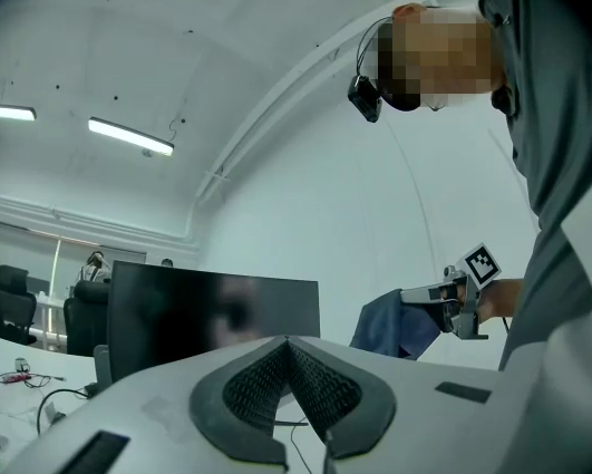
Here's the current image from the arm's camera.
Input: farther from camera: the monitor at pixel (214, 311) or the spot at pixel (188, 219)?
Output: the spot at pixel (188, 219)
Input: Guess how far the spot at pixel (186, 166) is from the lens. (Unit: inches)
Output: 99.6in
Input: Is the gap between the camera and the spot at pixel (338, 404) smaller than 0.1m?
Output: yes
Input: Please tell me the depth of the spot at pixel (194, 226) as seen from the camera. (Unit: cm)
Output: 278.0cm
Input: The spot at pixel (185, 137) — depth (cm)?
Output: 203.6cm
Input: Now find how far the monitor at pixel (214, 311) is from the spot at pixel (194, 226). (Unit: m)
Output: 2.997m
